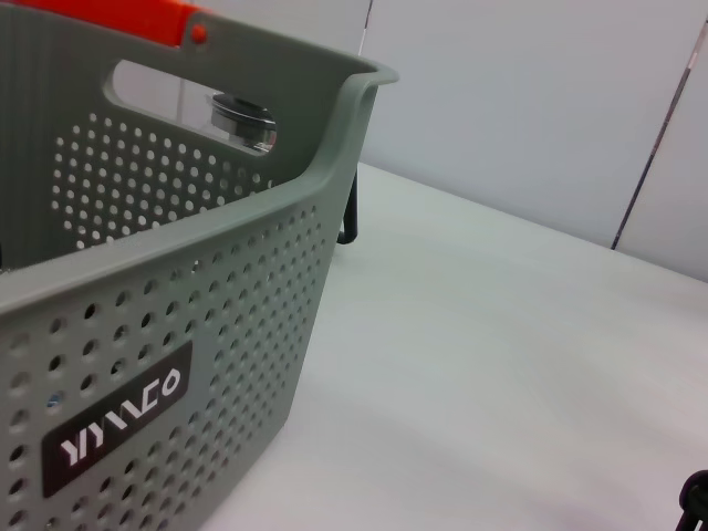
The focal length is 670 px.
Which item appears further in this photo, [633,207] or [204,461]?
[633,207]

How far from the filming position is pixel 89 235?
16.51 inches

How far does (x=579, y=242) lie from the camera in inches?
32.16

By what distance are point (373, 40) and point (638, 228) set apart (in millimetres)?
413

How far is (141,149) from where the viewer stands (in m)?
0.393

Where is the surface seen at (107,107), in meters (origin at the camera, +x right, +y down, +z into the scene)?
(-0.138, -0.094, 0.392)

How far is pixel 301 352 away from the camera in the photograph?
33.0 centimetres

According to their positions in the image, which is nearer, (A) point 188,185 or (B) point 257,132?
(A) point 188,185

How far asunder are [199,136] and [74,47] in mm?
90

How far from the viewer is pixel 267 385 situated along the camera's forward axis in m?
0.294

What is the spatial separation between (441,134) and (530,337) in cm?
42.4

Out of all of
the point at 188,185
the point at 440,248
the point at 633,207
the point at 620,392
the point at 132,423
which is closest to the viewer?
the point at 132,423

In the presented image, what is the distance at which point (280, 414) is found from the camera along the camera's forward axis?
338mm

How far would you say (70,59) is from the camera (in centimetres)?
38.9

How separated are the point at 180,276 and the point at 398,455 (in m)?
0.215

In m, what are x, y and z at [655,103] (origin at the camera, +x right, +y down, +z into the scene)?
(0.357, -0.193, 0.787)

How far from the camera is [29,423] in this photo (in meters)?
0.159

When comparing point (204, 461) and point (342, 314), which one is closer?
point (204, 461)

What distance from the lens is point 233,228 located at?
194 millimetres

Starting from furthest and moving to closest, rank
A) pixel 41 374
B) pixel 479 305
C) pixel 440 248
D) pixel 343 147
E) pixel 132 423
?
1. pixel 440 248
2. pixel 479 305
3. pixel 343 147
4. pixel 132 423
5. pixel 41 374

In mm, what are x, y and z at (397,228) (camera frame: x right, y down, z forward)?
(55, -44, 713)

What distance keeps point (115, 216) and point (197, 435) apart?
21.1 centimetres

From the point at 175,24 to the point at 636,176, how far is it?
63.3 cm
